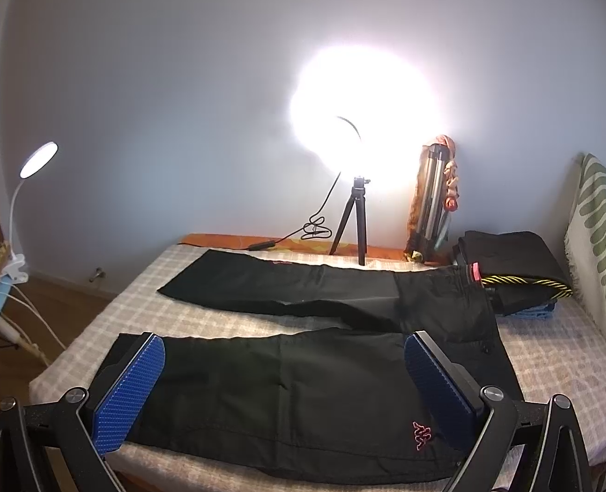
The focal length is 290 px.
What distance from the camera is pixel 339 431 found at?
0.949 ft

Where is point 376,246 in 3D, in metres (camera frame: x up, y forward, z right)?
(-0.001, 0.776, 0.205)

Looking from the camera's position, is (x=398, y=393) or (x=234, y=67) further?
(x=234, y=67)

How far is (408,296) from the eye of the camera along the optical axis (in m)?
0.544

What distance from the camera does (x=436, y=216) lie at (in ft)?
2.147

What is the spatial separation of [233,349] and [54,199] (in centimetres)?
109.1

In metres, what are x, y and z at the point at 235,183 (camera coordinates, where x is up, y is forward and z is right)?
(0.171, 0.739, -0.180)

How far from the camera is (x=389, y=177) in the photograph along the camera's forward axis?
0.690 m

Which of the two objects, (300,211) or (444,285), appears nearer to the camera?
(444,285)

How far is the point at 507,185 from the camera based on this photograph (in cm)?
65.3

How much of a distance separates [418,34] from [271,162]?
516 millimetres

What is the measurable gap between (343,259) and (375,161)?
0.258 metres

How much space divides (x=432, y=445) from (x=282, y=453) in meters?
0.181

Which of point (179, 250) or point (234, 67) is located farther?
point (179, 250)

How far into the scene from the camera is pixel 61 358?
1.094 ft

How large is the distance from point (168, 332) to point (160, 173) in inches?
20.58

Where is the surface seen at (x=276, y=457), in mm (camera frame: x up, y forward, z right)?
(-238, 254, -26)

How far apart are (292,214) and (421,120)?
42.2 centimetres

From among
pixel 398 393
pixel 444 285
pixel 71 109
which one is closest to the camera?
pixel 398 393

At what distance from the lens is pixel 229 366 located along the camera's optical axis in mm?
374

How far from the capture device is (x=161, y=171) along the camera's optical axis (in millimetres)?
747

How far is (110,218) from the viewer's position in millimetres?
843

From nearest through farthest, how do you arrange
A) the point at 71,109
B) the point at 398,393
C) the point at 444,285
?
1. the point at 398,393
2. the point at 444,285
3. the point at 71,109
